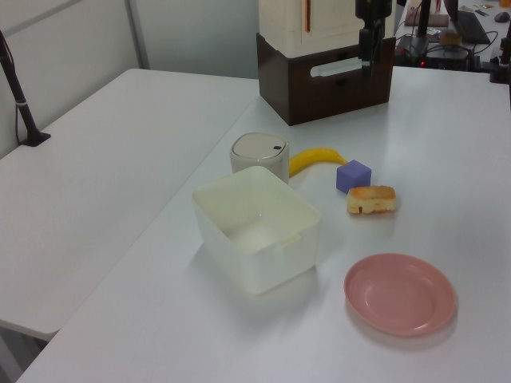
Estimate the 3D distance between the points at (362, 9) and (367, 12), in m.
0.012
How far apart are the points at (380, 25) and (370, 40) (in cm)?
8.0
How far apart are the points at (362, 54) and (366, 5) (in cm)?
9.7
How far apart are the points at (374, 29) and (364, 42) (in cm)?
4.2
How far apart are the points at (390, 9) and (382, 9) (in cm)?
2.5
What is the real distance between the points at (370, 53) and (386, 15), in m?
0.083
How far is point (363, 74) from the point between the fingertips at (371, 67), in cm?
4.9
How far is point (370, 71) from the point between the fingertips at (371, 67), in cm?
5.1
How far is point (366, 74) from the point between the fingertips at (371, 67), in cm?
5.4
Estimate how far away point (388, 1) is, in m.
0.991
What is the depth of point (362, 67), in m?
1.055
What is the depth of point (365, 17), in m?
1.006
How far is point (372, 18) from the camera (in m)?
1.001
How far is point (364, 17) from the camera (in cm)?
100.7
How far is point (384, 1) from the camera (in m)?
0.984
